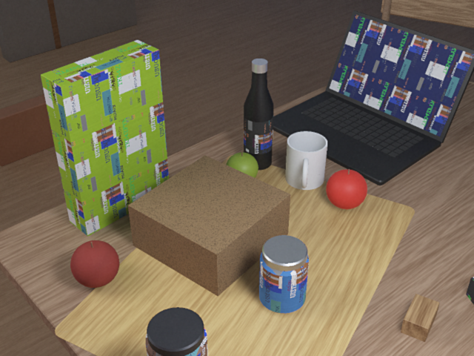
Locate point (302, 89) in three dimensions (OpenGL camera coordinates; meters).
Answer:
(0.336, 0.454, -3.231)

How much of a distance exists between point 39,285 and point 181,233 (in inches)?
10.05

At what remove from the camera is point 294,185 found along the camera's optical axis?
1259mm

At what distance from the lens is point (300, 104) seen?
1.52 meters

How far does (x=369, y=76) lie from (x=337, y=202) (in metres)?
0.44

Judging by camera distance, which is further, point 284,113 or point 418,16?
point 418,16

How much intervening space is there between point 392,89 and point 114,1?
105.88 inches

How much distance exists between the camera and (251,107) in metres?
1.24

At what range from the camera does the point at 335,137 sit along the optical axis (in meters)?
1.40

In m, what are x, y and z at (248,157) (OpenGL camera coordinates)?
(0.023, 0.040, -1.245)

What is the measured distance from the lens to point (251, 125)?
4.117 ft

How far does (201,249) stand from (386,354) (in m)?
0.32

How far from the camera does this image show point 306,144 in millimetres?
1285

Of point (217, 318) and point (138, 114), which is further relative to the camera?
point (138, 114)

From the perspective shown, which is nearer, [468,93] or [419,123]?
[419,123]

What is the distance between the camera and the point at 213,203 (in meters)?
1.07

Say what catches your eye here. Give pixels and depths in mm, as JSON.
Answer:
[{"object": "box", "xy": [209, 222], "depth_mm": 1028}, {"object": "block", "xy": [420, 317], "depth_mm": 943}]

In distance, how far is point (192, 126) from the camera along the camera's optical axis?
115.34 inches
